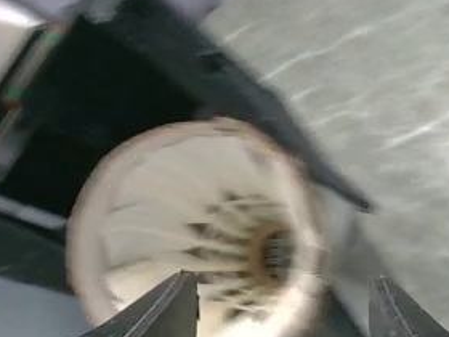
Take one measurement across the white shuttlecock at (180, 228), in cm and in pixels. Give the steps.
True size ≈ 6.9 cm
Edges: (88, 181), (319, 300)
Apparent size = √((319 − 88)² + (300 − 181)²) = 260 px
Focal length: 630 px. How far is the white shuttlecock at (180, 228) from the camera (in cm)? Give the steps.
Distance from the camera = focal length × true size / apparent size = 630 × 6.9 / 260 = 16.7 cm
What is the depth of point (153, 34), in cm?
21.1
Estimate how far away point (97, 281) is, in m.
0.168
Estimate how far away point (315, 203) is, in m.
0.165
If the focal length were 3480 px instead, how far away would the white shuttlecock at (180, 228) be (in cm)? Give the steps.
Distance from the camera = focal length × true size / apparent size = 3480 × 6.9 / 260 = 92.4 cm
